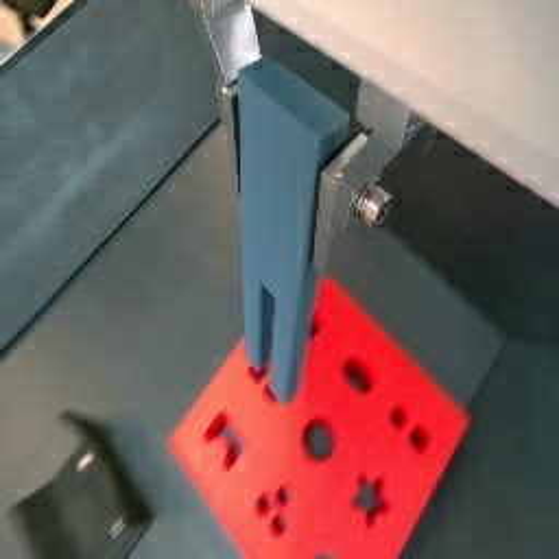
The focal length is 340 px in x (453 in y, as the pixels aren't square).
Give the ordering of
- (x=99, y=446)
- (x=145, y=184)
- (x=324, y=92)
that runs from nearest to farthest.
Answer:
(x=99, y=446), (x=324, y=92), (x=145, y=184)

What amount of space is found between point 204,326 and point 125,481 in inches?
6.61

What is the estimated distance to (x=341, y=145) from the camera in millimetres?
111

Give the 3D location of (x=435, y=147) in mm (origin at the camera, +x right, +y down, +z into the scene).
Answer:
(181, -111, 377)

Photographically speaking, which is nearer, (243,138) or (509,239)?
(243,138)

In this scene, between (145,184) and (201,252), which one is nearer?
(201,252)

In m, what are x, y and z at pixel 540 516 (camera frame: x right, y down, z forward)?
(0.234, 0.156, 0.297)

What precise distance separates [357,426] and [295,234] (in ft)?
0.91

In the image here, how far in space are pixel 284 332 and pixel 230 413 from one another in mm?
233

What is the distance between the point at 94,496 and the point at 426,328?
441mm

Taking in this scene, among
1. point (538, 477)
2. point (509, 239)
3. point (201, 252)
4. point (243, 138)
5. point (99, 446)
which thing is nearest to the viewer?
point (243, 138)

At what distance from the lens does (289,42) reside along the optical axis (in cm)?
45.6

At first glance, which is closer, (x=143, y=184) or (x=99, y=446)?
(x=99, y=446)

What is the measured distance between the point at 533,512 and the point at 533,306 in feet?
0.53

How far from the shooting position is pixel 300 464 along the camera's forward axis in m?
0.36

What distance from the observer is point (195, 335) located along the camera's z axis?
0.47 meters

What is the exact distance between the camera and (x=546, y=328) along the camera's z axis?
1.226 ft

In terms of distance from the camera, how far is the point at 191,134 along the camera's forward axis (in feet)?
1.84

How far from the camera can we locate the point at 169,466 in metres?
0.42

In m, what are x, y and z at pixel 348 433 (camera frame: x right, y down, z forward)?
(0.080, 0.123, 0.362)

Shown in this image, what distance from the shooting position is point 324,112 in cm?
10.9

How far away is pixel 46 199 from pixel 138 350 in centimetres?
21.3

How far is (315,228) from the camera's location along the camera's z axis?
0.12 m
